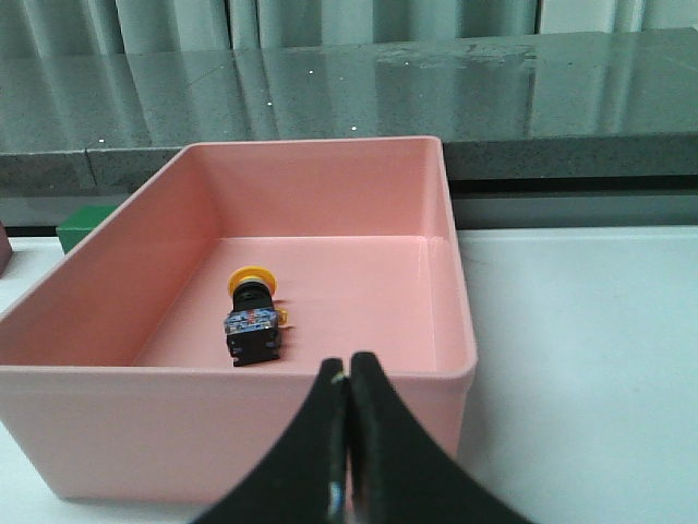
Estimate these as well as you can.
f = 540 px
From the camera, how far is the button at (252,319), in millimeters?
About 377 millimeters
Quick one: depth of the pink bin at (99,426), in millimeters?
About 256 millimeters
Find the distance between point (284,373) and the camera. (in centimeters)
About 22.8 centimeters
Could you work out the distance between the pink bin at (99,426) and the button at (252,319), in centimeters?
About 13.6 centimeters
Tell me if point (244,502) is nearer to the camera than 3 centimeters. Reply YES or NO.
NO
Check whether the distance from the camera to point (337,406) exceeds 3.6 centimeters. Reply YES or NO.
YES
